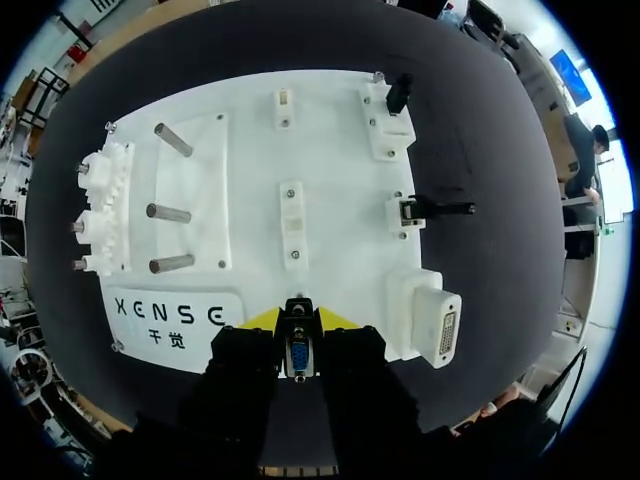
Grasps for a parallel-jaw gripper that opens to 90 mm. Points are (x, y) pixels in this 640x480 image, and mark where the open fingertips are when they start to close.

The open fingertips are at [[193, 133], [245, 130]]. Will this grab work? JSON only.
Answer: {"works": false, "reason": "misses"}

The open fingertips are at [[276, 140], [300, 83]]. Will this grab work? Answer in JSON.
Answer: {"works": true}

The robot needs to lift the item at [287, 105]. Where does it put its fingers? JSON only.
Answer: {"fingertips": [[260, 110], [309, 109]]}

